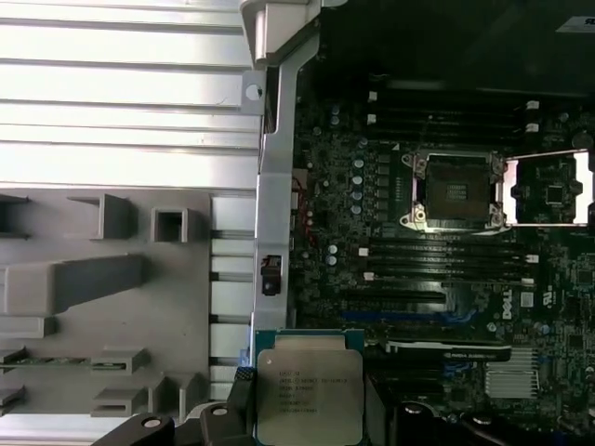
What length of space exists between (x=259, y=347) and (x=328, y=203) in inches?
7.90

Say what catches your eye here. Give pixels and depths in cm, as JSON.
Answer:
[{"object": "motherboard", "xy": [418, 280], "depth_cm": 32.8}, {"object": "cpu", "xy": [309, 395], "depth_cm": 14.0}]

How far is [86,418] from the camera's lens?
0.335 meters

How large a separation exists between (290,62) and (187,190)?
185mm

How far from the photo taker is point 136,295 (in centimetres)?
33.9

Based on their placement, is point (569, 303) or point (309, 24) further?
point (569, 303)

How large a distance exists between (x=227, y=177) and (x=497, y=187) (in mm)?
247

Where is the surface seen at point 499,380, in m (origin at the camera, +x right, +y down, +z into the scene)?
(0.179, 0.136, 0.323)

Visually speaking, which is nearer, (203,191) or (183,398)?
(183,398)

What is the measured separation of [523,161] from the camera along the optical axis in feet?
1.093

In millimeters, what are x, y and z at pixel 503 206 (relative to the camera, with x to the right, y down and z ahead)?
(182, -19, 324)

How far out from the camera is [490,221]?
0.329 meters

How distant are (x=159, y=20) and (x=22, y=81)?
14.4cm

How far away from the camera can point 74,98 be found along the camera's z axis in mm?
350

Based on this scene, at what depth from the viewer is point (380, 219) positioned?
0.324m

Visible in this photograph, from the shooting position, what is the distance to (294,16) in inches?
7.31

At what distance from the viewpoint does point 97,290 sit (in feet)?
0.851
